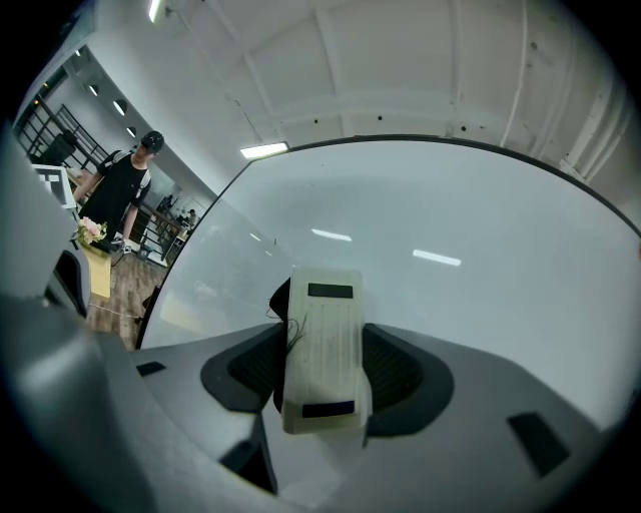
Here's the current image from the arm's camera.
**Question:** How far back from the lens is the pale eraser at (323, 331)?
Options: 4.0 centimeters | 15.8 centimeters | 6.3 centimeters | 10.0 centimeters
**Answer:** 10.0 centimeters

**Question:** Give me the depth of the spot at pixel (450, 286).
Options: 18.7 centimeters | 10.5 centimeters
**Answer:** 10.5 centimeters

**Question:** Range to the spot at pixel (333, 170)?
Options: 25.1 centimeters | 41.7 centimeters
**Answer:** 25.1 centimeters

